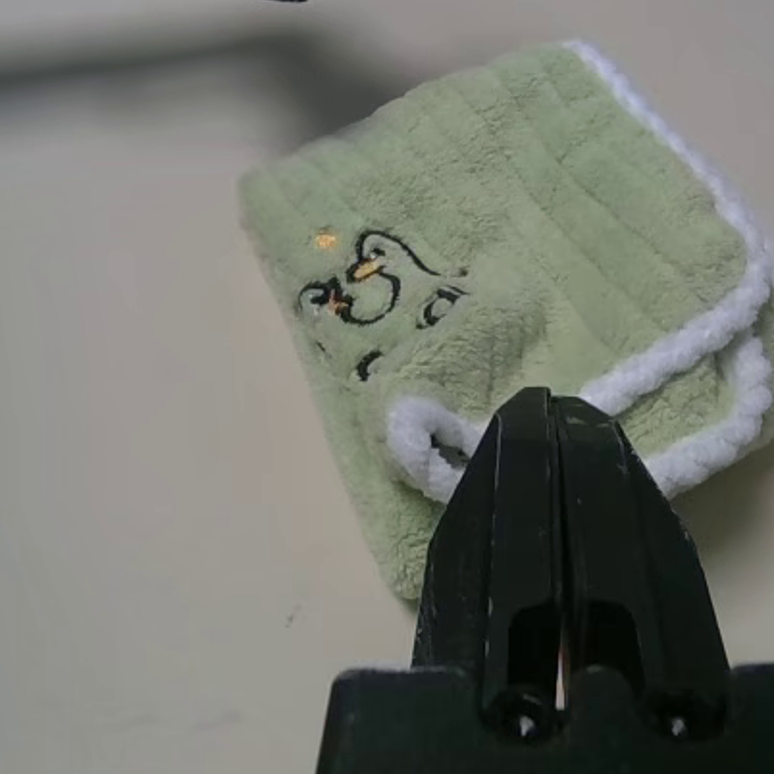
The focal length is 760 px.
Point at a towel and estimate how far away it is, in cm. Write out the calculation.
Position in the image: (513, 230)
Opposite edges: (312, 382), (748, 211)
Apparent span = sqrt((748 - 312)^2 + (382 - 211)^2) = 468 px
Actual span: about 12.9 cm
Depth = focal length * actual span / apparent span = 760 * 12.9 / 468 = 20.9 cm
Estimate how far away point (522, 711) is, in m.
0.06
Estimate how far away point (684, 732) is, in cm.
6.5
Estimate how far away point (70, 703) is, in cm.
16.7
